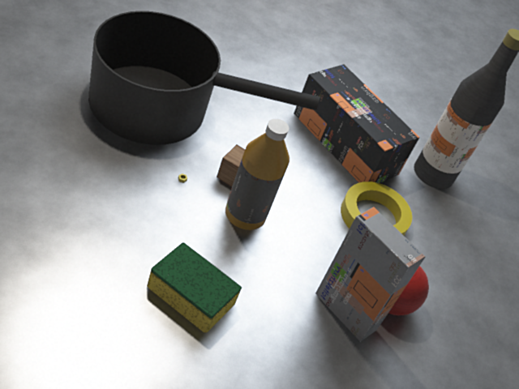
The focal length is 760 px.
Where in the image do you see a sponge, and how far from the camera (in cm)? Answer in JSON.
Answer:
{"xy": [194, 287], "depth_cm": 99.9}

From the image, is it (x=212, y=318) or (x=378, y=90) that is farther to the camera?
(x=378, y=90)

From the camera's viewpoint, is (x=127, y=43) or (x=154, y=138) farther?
(x=127, y=43)

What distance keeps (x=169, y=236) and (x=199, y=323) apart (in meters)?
0.16

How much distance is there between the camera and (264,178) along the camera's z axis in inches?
42.01

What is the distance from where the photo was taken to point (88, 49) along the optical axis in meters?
1.33

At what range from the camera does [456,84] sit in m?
1.56

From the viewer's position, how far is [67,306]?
979 mm

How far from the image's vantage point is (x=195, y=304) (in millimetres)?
982

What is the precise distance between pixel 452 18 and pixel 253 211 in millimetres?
882

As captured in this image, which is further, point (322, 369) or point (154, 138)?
point (154, 138)

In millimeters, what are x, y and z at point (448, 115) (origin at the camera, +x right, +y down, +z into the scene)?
(307, -128, 1241)

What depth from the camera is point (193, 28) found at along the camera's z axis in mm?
1267

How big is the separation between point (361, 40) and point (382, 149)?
44.4 centimetres

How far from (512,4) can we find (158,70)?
0.98 metres

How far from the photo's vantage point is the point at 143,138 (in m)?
1.21

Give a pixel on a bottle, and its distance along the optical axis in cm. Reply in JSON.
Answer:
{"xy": [466, 118], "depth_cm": 121.5}

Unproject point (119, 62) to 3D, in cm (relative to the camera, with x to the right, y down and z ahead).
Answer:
(-23.9, -22.6, 130.8)

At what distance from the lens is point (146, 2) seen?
58.06 inches
